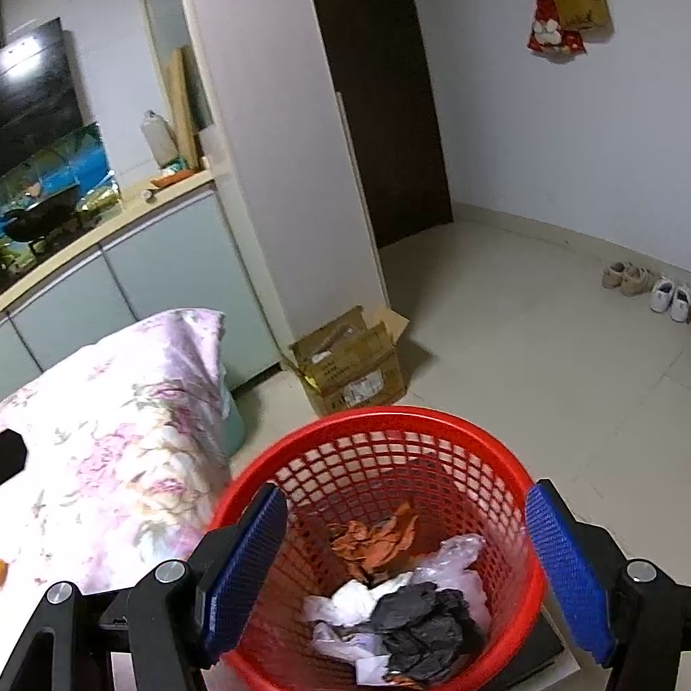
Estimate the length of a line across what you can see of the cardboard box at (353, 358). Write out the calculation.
Actual size ≈ 29.0 cm
Endpoints: (294, 369), (395, 351)
Size in pixels = √((395 - 294)² + (369 - 351)²) = 103 px
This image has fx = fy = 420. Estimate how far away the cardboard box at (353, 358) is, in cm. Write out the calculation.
Depth = focal length × actual size / size in pixels = 420 × 29.0 / 103 = 118.3 cm
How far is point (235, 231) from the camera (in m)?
1.078
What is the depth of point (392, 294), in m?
1.780
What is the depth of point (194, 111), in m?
0.873
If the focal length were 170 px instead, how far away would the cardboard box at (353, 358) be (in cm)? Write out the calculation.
Depth = focal length × actual size / size in pixels = 170 × 29.0 / 103 = 47.9 cm
